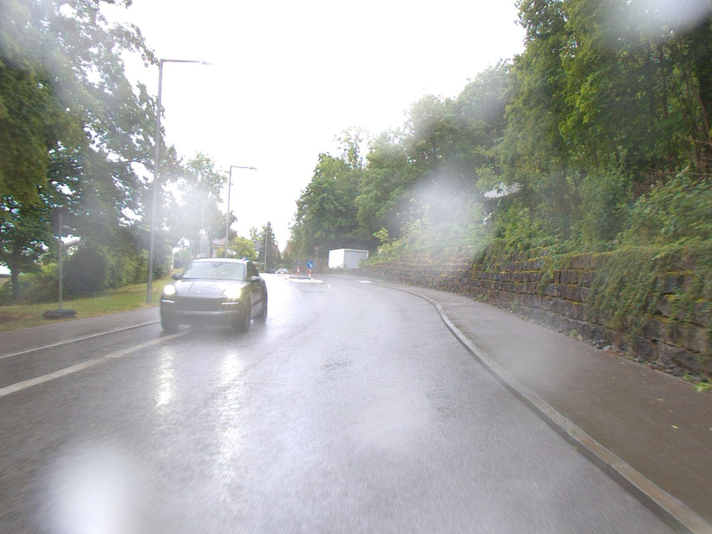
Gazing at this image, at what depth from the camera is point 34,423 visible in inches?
285

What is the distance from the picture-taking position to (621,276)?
13.9 meters

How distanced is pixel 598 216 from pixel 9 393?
13.0m

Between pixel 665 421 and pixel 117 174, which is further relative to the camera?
pixel 117 174

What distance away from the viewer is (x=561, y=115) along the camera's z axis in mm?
30699

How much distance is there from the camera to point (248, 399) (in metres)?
8.84

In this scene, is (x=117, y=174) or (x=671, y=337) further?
(x=117, y=174)

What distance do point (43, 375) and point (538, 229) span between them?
65.2ft

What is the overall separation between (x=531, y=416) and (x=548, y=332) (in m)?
10.5

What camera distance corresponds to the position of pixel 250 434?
6.93m

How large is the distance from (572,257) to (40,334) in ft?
39.5

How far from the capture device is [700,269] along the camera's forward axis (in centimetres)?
1075

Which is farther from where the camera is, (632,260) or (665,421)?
(632,260)

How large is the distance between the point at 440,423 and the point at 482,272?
29.1 m

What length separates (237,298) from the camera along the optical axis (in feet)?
57.1

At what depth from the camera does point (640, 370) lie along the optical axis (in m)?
11.2

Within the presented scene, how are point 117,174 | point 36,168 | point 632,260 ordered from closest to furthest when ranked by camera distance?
point 632,260 < point 36,168 < point 117,174

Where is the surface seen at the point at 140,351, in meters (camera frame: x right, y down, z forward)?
(-3.88, 1.45, 13.52)

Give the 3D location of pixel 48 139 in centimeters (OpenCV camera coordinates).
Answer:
(-678, -269, 1658)

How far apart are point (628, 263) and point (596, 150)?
16921mm

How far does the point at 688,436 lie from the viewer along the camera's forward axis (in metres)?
6.75

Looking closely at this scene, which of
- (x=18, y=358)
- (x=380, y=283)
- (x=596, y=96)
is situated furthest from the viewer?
(x=380, y=283)

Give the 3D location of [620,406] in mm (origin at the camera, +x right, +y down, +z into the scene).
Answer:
(2920, 1473, 8162)
